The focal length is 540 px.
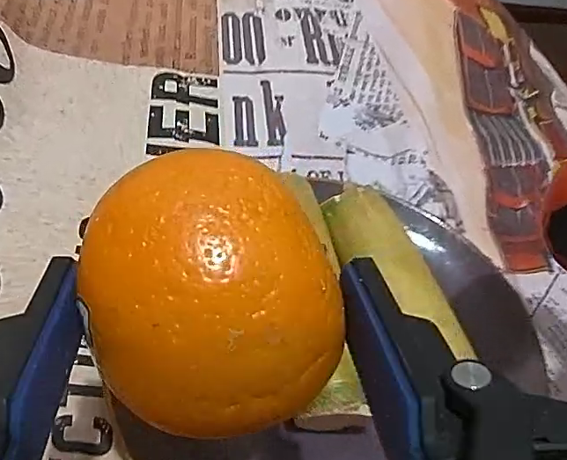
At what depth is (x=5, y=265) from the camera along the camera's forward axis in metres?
0.217

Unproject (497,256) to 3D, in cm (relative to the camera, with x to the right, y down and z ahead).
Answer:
(11.9, 1.8, 28.8)

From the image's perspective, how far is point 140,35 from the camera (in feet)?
1.094

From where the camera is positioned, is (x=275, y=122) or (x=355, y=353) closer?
(x=355, y=353)

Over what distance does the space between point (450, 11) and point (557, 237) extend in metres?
0.308

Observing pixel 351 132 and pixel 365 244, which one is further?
pixel 351 132

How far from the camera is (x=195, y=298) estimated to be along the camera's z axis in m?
0.097

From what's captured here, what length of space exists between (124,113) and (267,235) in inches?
8.52

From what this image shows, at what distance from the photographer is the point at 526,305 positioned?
0.895 ft

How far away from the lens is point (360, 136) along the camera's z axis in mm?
325

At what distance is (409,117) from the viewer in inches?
13.10

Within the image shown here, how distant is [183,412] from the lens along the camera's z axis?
10.1cm

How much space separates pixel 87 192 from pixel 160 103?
0.079 metres

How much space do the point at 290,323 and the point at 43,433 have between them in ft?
0.160

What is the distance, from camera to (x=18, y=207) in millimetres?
237

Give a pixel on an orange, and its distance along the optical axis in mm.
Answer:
(211, 294), 97 mm

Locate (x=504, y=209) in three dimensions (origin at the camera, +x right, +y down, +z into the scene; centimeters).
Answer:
(13.3, -0.8, 30.9)

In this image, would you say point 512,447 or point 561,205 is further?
point 561,205
